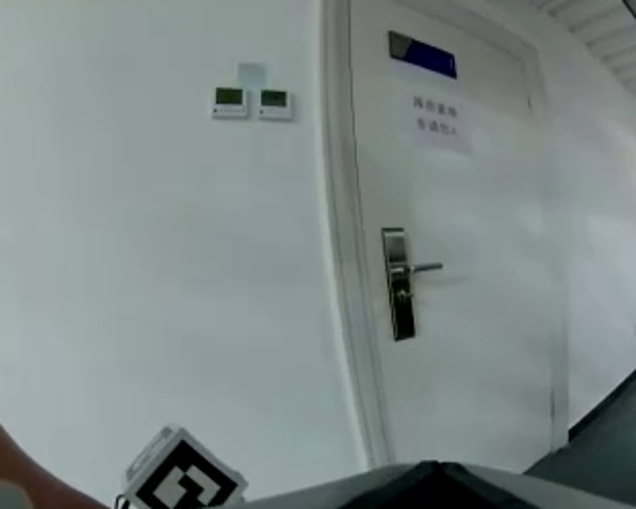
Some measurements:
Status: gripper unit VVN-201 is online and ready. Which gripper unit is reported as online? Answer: Unit VVN-201
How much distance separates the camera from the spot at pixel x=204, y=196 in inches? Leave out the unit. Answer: 31.2
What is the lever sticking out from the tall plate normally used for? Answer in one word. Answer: Opening
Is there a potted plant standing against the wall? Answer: No, there isn't.
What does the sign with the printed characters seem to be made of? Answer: It seems to be made of paper.
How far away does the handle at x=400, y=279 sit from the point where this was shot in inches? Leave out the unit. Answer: 35.4
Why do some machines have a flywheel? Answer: A flywheel stores rotational energy and helps keep the machine's speed steady.
